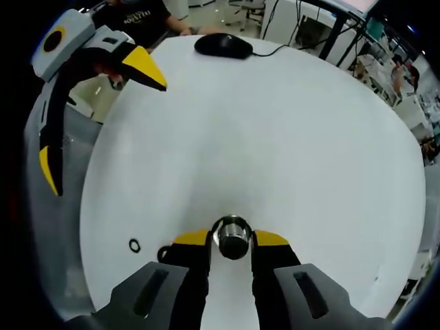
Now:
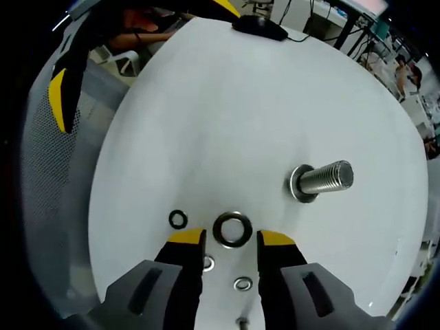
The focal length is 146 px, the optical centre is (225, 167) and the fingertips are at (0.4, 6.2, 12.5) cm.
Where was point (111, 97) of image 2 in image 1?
[88, 134]
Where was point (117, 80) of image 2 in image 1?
[90, 120]
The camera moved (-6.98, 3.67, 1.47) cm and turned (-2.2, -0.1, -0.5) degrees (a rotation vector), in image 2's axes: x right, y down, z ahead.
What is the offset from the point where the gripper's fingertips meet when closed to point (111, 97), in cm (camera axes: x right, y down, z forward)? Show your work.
Match in image 1: (88, 134)
Lens distortion: too large to triangulate
Depth ≈ 15.0 cm
Right of the camera ≈ -17.3 cm
Down from the camera ≈ -10.7 cm
From the fingertips = (right, down, depth) - fingertips = (-17.3, -10.7, 15.0) - (0.4, 6.2, 12.5) = (-17.7, -16.9, 2.5) cm
Is that point where the fingertips would close? no
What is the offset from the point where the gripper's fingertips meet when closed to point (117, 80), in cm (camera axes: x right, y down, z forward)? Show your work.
Match in image 1: (90, 120)
Lens distortion: too large to triangulate
Depth ≈ 14.3 cm
Right of the camera ≈ -16.2 cm
Down from the camera ≈ -13.2 cm
From the fingertips = (right, down, depth) - fingertips = (-16.2, -13.2, 14.3) - (0.4, 6.2, 12.5) = (-16.6, -19.4, 1.8) cm
Is that point where the fingertips would close? no
